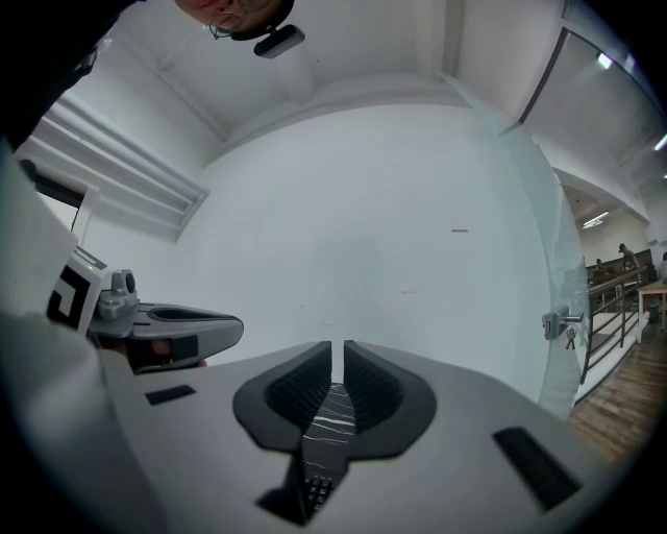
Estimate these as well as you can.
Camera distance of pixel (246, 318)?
32.1 inches
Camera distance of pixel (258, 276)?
33.0 inches
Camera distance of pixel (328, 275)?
29.1 inches
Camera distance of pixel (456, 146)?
26.8 inches
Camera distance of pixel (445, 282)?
23.7 inches
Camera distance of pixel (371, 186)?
30.2 inches
